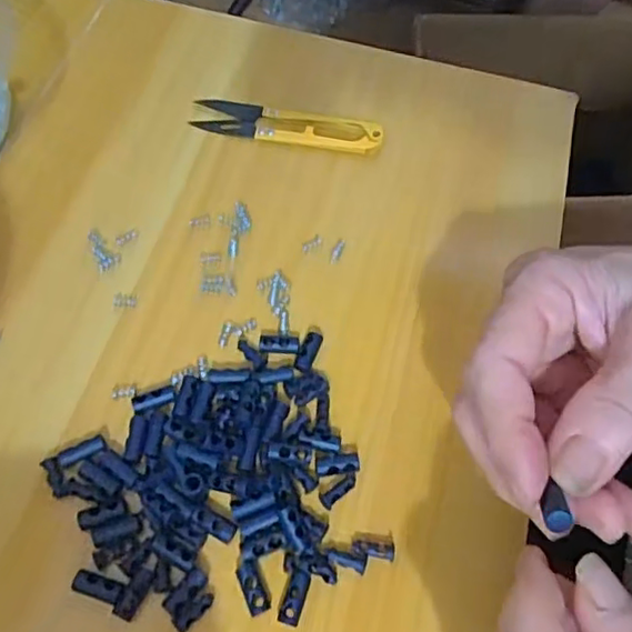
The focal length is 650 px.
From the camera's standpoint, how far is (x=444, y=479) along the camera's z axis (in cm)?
27.8

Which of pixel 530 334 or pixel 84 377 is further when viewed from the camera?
pixel 84 377

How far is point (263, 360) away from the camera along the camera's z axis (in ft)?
0.969

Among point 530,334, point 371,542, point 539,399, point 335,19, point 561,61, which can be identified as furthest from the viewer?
point 335,19

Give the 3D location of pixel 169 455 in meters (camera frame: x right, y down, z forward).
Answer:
(-0.060, 0.057, 0.272)

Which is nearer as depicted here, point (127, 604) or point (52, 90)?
point (127, 604)

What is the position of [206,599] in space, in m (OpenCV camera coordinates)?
(-0.041, 0.106, 0.253)

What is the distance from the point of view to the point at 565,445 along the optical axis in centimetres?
20.3

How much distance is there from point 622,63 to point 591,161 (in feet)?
0.567

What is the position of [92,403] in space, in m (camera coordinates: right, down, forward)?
(-0.097, 0.038, 0.288)

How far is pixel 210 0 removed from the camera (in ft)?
3.989

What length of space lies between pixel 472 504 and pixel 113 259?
0.200 metres

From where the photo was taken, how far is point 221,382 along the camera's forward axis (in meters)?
0.289

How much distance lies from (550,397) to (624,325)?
0.138ft

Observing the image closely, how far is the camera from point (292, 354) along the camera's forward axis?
29.8 centimetres

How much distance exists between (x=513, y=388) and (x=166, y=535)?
144 millimetres

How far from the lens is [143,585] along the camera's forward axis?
25.4 centimetres

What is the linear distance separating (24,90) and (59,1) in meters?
0.079

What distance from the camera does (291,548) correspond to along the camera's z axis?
26.0 cm

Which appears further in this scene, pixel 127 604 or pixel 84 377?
pixel 84 377

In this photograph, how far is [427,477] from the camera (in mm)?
279

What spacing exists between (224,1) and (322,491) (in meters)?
1.194

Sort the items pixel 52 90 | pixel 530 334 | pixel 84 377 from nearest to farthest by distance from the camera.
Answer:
pixel 530 334
pixel 84 377
pixel 52 90
